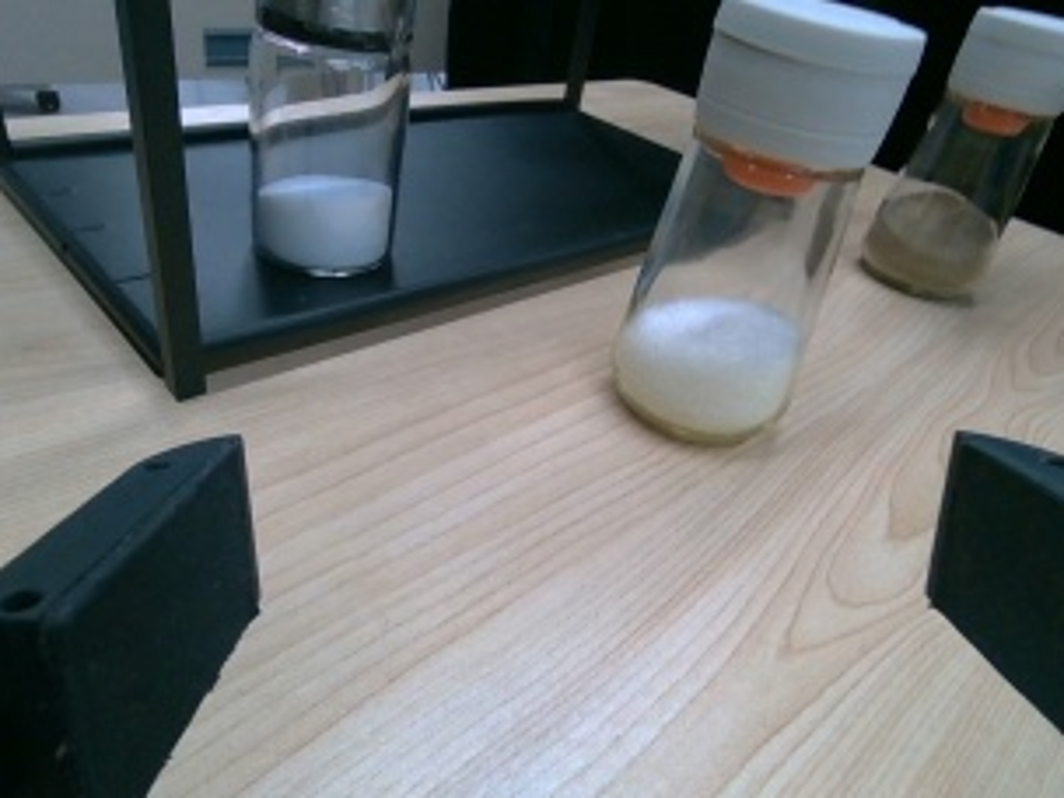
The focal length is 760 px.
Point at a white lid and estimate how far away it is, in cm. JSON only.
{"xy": [813, 61], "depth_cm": 19.3}
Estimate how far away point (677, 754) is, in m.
0.169
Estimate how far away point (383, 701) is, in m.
0.168
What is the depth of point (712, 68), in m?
0.212
